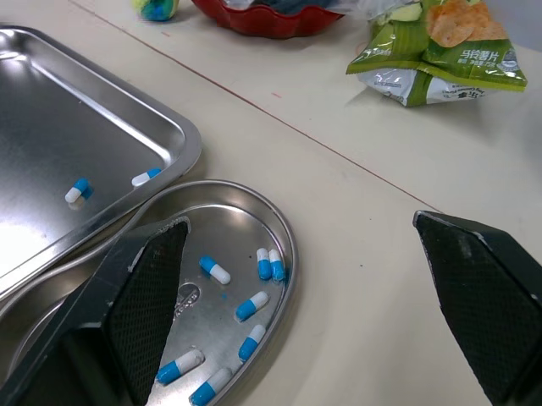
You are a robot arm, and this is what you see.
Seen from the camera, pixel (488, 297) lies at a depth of 69 mm.
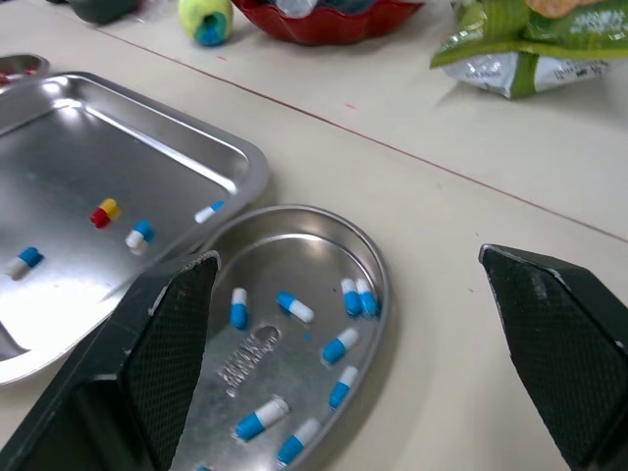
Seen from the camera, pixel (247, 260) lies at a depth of 226 mm.
